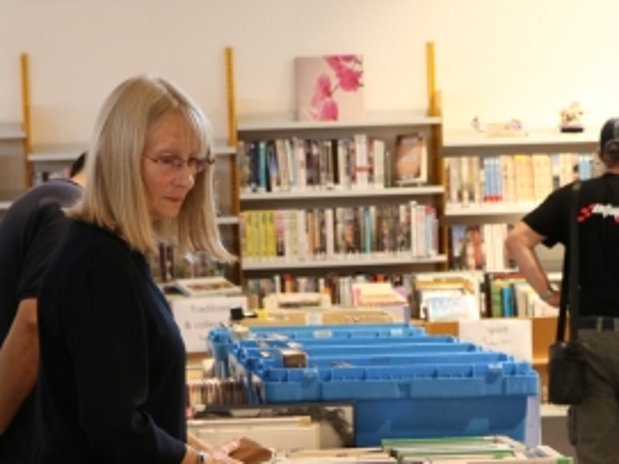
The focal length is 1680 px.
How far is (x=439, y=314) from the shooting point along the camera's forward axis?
733 centimetres

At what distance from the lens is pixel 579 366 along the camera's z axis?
5596 mm

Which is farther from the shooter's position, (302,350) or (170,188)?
(302,350)

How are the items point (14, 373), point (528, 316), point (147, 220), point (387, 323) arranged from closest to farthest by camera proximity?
point (147, 220)
point (14, 373)
point (387, 323)
point (528, 316)

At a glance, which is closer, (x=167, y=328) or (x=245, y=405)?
(x=167, y=328)

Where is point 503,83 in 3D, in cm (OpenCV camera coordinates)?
(98, -75, 852)

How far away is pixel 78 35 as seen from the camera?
836 centimetres

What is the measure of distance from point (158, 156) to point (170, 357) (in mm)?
330

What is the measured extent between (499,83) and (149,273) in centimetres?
594

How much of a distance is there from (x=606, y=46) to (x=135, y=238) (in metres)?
6.21

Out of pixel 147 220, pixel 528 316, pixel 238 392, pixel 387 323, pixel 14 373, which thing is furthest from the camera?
pixel 528 316

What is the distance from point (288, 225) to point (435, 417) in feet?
15.0

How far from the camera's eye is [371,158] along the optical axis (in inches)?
329

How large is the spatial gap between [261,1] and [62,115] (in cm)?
114

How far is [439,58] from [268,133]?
0.94 m

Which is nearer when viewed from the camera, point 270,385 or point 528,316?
point 270,385

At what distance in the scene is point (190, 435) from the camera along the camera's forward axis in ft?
11.8

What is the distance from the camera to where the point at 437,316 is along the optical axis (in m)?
7.32

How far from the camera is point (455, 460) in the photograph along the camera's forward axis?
337 centimetres

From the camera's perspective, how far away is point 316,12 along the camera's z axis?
8.45 meters

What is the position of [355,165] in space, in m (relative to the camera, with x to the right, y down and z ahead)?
(0.23, -0.33, 8.35)

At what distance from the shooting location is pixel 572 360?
560 cm

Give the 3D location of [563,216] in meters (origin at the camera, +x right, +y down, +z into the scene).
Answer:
(0.86, -0.05, 5.74)
